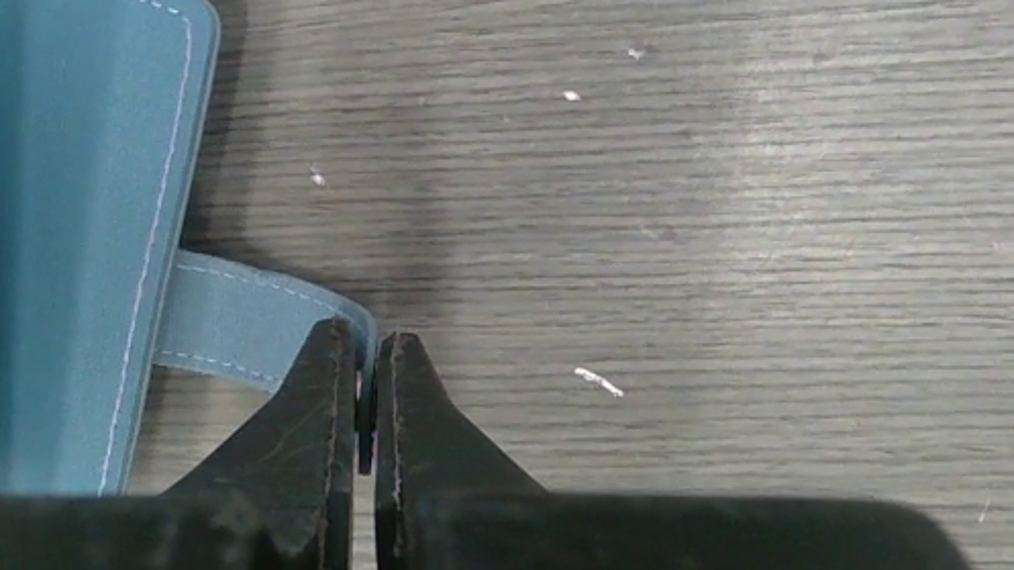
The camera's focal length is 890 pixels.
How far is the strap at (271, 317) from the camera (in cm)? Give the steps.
Physical size ≈ 2.1 cm
Edges: (254, 385), (282, 274)
Size in the image = √((282 - 254)² + (385 - 274)²) = 114 px
Depth = focal length · physical size / size in the image = 890 · 2.1 / 114 = 16.4 cm
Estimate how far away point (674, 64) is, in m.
0.142
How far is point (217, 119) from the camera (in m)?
0.154
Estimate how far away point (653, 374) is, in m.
0.157
